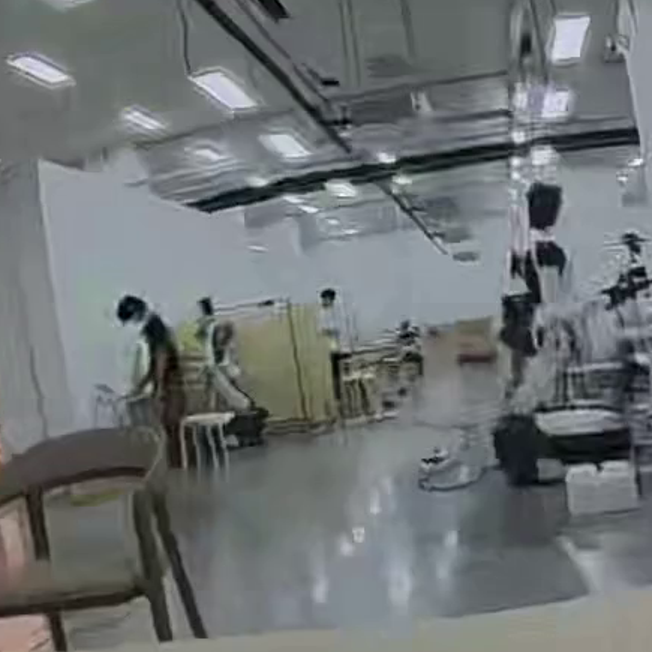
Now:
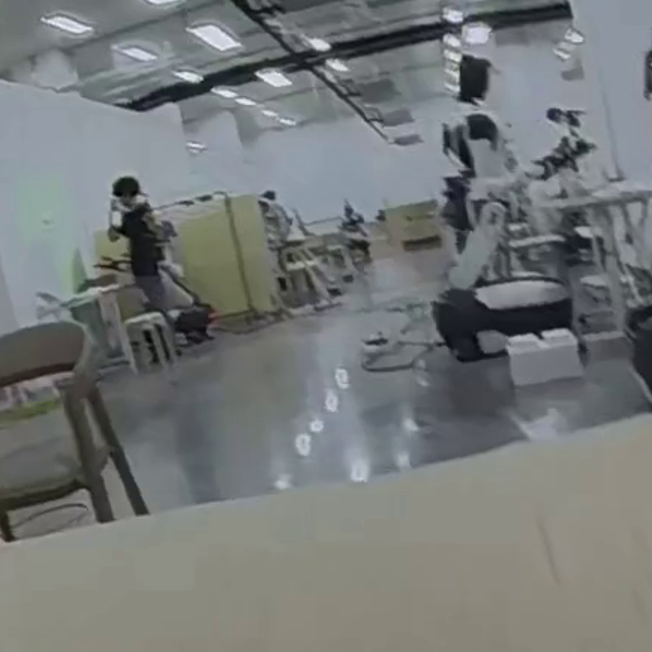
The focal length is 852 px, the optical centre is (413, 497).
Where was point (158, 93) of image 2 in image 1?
[226, 195]
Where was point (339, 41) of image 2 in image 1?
[406, 156]
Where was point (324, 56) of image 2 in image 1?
[391, 169]
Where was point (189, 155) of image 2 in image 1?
[253, 257]
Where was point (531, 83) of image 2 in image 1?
[594, 207]
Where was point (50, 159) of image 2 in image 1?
[118, 254]
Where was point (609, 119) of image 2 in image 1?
out of view
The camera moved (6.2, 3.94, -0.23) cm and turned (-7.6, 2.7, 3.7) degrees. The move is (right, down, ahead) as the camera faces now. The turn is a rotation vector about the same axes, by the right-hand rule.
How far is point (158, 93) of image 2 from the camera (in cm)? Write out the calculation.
In image 1: (226, 195)
Lens distortion: too large to triangulate
Depth by eye ≈ 771.7 cm
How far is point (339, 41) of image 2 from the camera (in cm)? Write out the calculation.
In image 1: (406, 156)
Lens distortion: too large to triangulate
Depth by eye ≈ 778.1 cm
